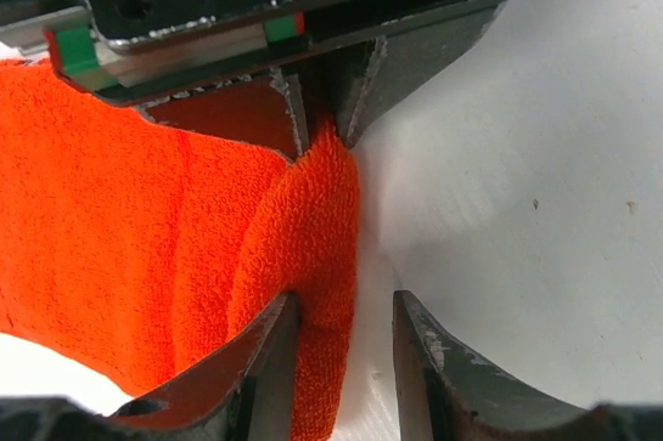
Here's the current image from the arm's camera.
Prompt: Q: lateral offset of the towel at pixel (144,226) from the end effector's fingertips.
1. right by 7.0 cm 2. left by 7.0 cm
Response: 2

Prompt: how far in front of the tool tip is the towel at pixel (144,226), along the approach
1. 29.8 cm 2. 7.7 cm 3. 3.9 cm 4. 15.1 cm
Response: 3

